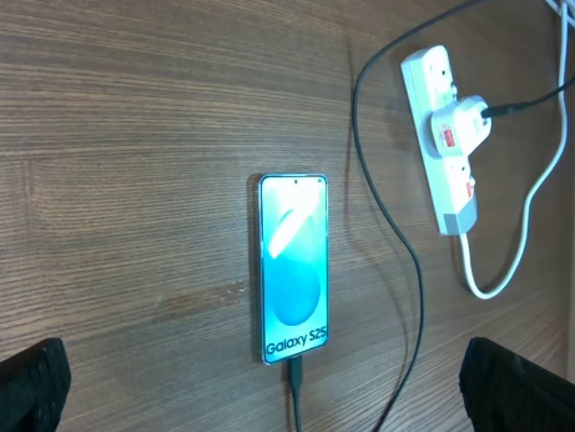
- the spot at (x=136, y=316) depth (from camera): 9.8 inches
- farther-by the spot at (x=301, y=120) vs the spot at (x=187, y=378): 2.3 inches
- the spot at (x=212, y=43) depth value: 10.9 inches
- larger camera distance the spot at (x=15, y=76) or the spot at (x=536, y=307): the spot at (x=536, y=307)
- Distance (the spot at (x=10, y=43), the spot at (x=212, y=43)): 4.8 inches
